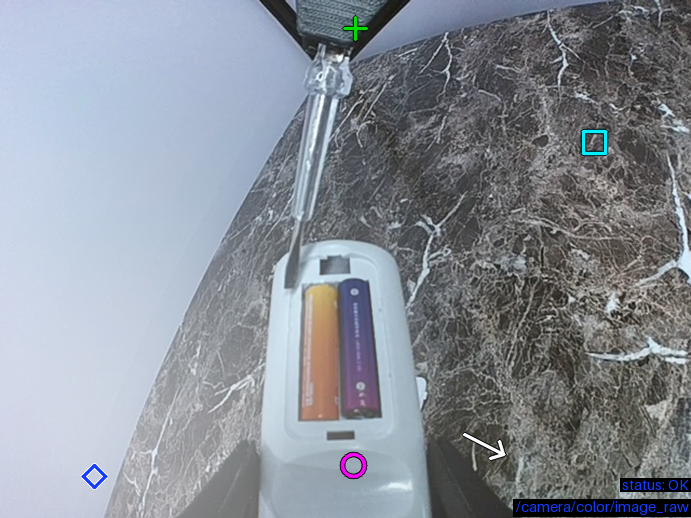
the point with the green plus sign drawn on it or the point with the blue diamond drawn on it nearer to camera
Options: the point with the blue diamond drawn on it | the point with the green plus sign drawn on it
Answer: the point with the green plus sign drawn on it
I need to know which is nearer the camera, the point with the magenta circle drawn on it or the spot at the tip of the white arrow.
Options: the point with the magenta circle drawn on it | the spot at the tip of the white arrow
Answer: the point with the magenta circle drawn on it
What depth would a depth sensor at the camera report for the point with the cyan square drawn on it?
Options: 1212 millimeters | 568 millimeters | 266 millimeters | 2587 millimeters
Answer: 266 millimeters
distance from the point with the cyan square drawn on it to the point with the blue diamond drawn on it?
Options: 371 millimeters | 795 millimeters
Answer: 795 millimeters
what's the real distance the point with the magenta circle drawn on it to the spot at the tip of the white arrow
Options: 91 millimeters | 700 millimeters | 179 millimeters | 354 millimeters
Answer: 179 millimeters
